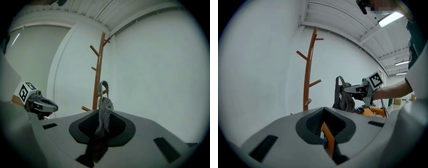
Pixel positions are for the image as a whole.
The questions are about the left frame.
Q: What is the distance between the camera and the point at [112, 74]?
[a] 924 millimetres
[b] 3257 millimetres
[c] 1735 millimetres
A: a
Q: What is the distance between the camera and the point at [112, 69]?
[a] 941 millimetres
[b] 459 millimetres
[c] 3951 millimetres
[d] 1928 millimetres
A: a
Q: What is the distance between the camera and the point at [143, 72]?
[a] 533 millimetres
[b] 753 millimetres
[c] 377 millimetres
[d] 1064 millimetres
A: a
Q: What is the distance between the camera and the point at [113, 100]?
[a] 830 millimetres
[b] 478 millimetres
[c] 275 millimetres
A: a
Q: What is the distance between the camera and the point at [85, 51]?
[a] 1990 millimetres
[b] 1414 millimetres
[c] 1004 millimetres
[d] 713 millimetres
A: d
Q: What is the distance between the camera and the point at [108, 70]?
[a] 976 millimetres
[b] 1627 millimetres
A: a
